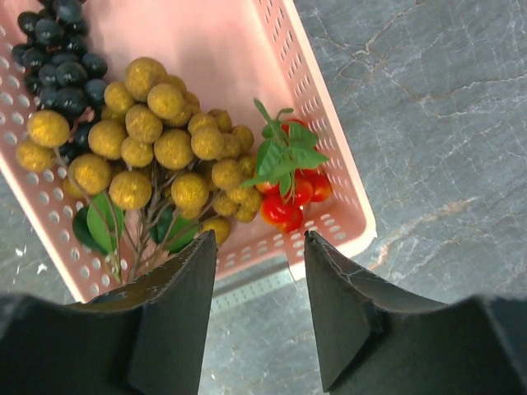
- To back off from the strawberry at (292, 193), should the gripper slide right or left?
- left
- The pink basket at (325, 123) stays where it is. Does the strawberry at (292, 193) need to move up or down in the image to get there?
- up
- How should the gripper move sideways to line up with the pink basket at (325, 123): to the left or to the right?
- right
